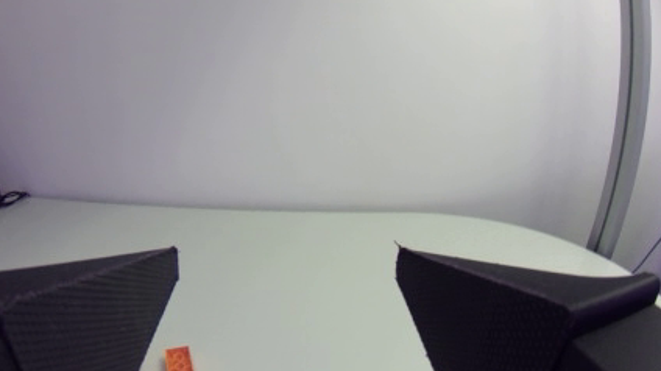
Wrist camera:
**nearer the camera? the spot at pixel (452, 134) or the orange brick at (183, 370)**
the orange brick at (183, 370)

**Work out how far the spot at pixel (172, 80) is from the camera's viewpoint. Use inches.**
27.8 in

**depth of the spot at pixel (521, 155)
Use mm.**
757 mm

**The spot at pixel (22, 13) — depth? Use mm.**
614 mm

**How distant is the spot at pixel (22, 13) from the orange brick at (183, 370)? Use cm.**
100.4 cm

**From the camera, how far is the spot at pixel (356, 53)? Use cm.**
68.6 cm

